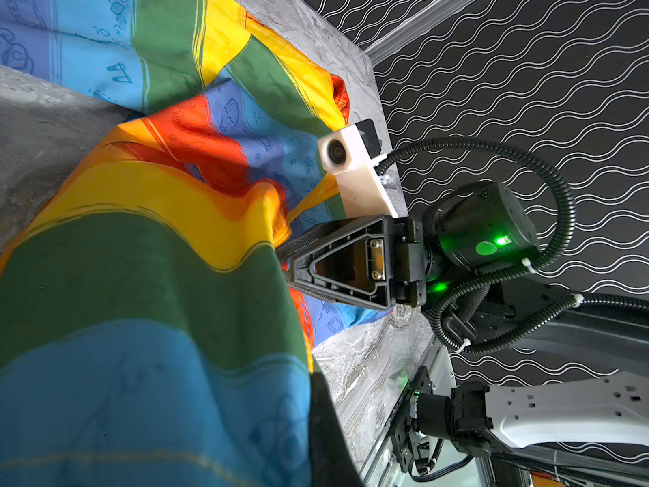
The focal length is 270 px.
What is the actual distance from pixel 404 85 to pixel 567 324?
676 mm

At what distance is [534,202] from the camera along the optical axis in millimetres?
620

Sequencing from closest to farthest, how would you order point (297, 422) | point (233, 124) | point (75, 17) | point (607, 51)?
point (297, 422) < point (75, 17) < point (233, 124) < point (607, 51)

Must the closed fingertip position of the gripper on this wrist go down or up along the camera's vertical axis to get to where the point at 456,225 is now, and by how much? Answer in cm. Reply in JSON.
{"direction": "up", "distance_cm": 6.0}

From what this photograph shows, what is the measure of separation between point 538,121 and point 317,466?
2.516ft

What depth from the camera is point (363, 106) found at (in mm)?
615

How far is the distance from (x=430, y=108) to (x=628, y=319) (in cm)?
60.6

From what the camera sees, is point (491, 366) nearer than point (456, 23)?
No

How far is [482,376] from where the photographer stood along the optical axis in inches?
29.39

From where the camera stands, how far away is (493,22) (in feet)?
2.029

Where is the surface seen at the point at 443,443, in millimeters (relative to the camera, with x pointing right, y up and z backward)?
(217, -343, -531)

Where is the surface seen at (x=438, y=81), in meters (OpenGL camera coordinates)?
(0.291, 0.389, -0.696)

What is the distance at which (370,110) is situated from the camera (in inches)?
25.42

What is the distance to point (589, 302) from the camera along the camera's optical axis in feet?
0.882

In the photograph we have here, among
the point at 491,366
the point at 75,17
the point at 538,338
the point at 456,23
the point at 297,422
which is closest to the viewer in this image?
the point at 297,422

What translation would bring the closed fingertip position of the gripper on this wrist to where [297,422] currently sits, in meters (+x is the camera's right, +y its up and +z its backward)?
(-0.001, -0.003, 0.015)

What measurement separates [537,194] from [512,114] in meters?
0.177

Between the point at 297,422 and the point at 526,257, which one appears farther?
the point at 526,257

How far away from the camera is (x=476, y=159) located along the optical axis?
67.0 cm

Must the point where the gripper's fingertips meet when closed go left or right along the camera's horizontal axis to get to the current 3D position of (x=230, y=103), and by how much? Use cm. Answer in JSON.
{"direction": "left", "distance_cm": 8.2}

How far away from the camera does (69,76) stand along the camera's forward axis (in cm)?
17.2

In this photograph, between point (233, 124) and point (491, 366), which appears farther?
point (491, 366)

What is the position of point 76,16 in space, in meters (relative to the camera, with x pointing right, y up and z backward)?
(-0.169, 0.145, -0.166)

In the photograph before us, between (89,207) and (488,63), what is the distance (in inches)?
31.67

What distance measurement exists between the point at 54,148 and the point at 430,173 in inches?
29.17

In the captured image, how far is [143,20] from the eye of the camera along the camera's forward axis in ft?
0.618

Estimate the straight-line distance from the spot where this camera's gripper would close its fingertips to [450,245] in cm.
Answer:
16.2
